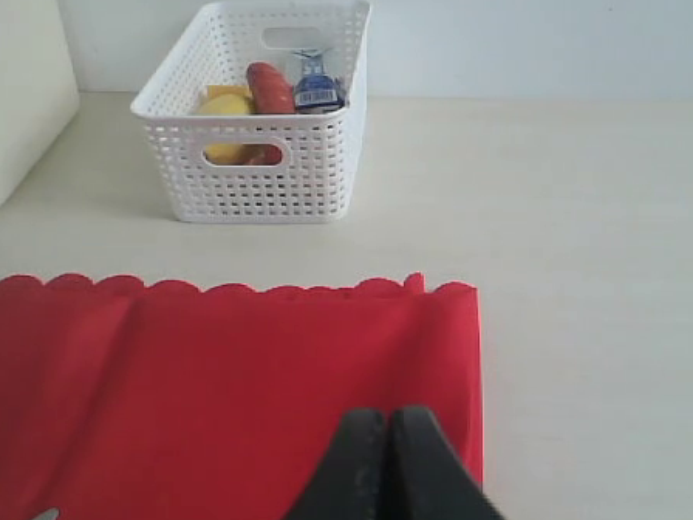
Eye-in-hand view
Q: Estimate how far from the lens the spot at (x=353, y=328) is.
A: Around 433 mm
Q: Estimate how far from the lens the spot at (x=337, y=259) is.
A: Around 510 mm
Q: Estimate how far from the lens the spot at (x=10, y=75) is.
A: Around 586 mm
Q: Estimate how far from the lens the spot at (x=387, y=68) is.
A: Around 677 mm
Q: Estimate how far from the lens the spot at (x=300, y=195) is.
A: Around 529 mm
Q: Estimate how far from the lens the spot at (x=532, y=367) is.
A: Around 421 mm
